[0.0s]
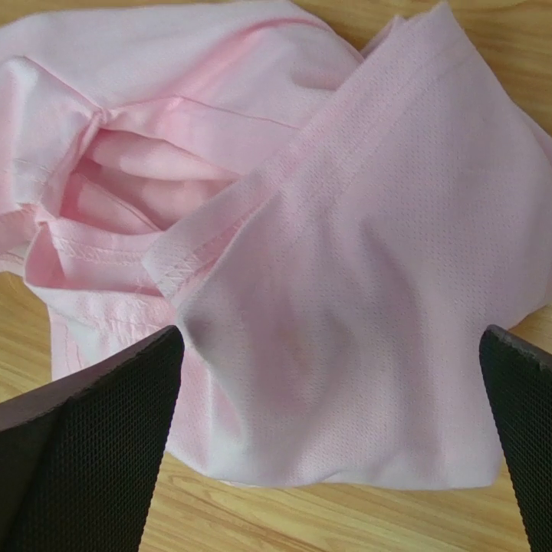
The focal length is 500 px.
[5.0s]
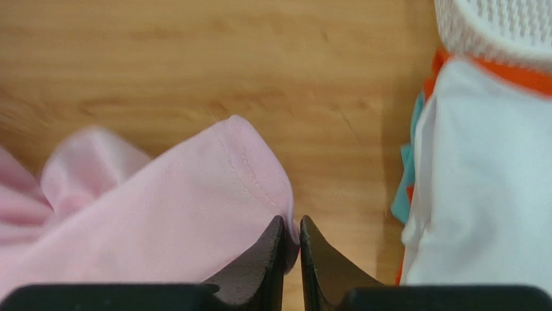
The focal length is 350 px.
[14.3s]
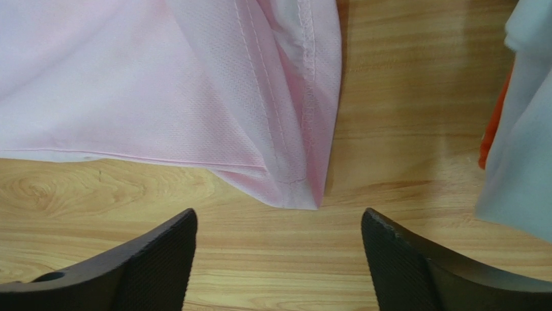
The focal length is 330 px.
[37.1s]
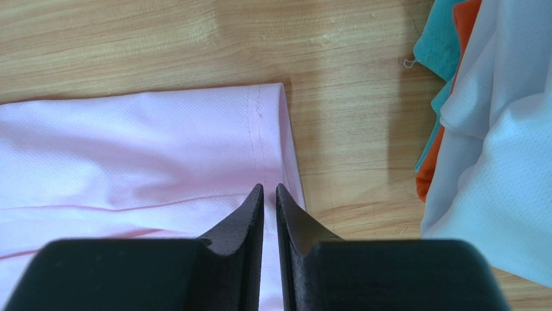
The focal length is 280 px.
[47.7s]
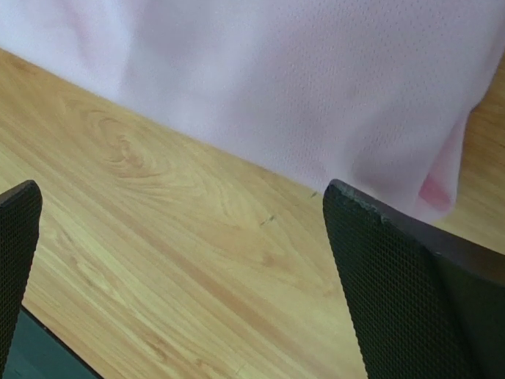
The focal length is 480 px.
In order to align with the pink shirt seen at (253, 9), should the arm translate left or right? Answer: right
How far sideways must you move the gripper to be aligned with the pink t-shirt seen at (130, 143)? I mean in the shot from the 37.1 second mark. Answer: left: 3.7 inches
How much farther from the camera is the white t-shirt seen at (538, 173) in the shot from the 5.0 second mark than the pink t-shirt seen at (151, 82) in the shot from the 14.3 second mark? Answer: 1.8 inches
